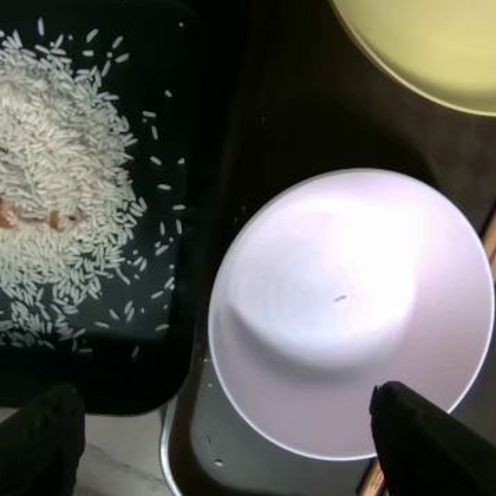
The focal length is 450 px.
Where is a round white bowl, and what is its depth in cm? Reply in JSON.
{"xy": [352, 302], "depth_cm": 22.5}
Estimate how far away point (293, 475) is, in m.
0.236
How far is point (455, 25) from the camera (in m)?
0.215
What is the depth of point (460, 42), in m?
0.216
